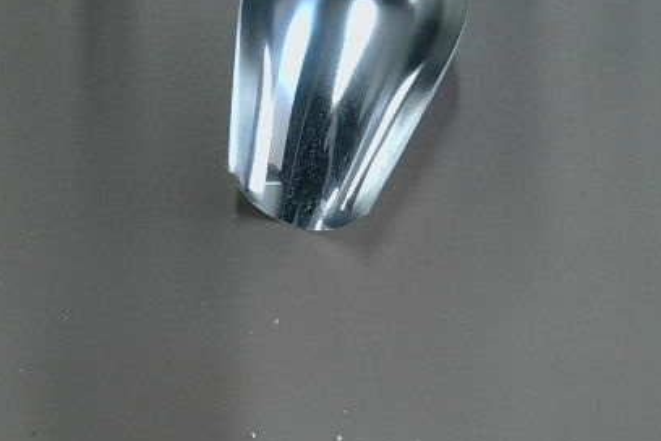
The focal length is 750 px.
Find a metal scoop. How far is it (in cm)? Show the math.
Pixel: (344, 72)
Opposite edges: (232, 71), (439, 85)
Size in pixels = sqrt((439 - 232)^2 + (85 - 71)^2) = 207 px
Actual size: about 9.2 cm
Depth = focal length * actual size / size in pixels = 750 * 9.2 / 207 = 33.3 cm
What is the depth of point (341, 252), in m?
0.357
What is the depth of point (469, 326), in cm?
35.4
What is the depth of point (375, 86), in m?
0.333
